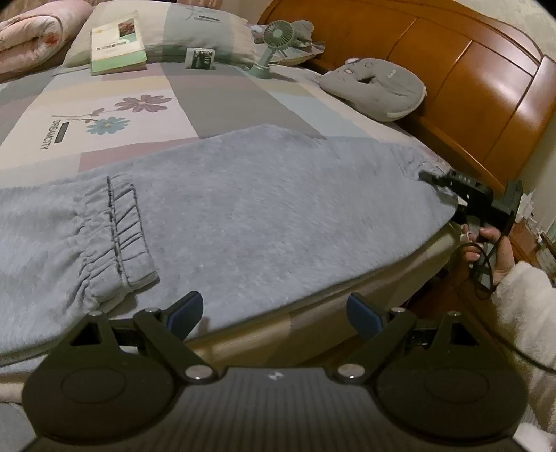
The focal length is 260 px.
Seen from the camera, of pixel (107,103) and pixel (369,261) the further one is pixel (107,103).
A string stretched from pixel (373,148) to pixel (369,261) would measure 0.28m.
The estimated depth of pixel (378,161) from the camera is 0.42m.
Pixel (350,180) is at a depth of 0.36m.
